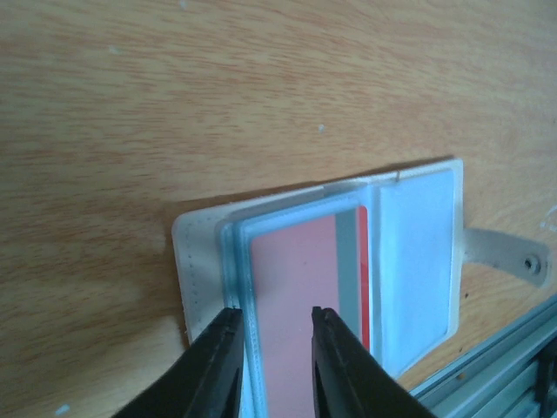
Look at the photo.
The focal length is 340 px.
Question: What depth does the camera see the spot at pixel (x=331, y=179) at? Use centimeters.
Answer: 13.5 cm

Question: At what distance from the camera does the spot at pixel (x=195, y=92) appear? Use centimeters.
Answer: 9.9 cm

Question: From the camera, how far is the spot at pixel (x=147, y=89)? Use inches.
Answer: 3.6 in

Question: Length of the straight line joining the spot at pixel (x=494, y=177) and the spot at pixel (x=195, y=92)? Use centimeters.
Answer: 20.0 cm

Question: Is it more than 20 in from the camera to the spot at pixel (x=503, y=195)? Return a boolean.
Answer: False

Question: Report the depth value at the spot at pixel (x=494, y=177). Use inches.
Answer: 8.4 in

